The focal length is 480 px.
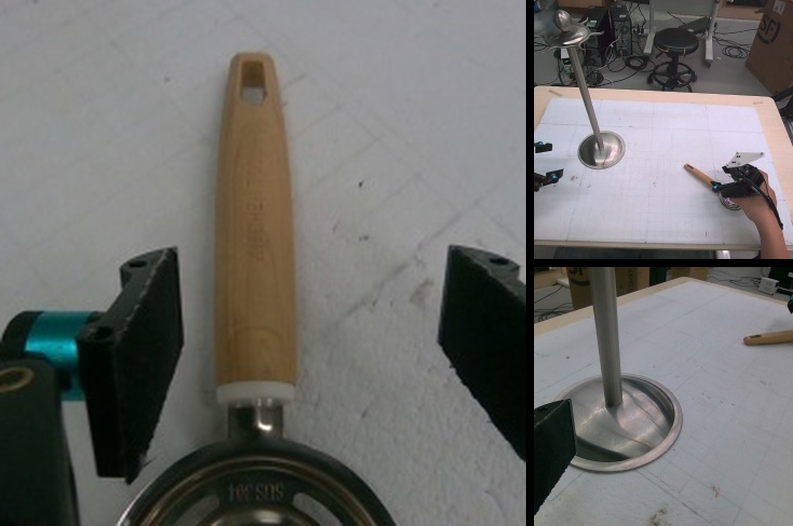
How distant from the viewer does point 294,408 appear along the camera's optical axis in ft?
0.428

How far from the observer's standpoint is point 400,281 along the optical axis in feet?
0.490

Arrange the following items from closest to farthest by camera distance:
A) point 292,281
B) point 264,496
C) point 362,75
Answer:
1. point 264,496
2. point 292,281
3. point 362,75

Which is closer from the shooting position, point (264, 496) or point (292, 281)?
point (264, 496)

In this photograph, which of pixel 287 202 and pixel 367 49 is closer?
pixel 287 202

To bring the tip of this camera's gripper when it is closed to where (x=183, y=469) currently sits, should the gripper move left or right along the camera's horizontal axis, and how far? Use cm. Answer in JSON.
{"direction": "left", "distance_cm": 2.8}

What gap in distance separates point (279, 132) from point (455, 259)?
80 mm

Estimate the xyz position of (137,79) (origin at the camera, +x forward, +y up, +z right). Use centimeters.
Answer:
(17.1, 6.6, -4.5)

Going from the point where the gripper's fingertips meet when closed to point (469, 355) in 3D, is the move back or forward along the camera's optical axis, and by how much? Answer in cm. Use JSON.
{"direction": "back", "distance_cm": 2.0}

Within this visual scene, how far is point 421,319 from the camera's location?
0.473 feet

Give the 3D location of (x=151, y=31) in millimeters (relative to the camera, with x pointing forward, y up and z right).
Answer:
(180, 88, -42)

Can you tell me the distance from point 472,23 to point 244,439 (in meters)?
0.182

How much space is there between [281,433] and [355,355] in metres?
0.032

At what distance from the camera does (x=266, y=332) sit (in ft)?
0.400

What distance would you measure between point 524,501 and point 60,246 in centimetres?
14.6

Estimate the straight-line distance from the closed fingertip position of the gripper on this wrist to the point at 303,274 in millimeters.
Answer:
36

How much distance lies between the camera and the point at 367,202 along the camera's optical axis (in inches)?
6.28

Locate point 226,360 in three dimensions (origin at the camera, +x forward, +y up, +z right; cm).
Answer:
(12.1, -2.5, -0.9)

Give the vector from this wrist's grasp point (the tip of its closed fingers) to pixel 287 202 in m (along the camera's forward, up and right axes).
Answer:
(0.031, 0.025, -0.001)

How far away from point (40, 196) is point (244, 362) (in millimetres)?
86

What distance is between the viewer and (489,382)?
0.086m

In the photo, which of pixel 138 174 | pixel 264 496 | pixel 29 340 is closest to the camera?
pixel 29 340

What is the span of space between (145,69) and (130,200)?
5.5 centimetres

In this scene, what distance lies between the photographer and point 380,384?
0.438 feet

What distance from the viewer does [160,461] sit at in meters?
0.123

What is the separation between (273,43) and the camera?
18.1cm

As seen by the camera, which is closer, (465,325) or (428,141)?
(465,325)
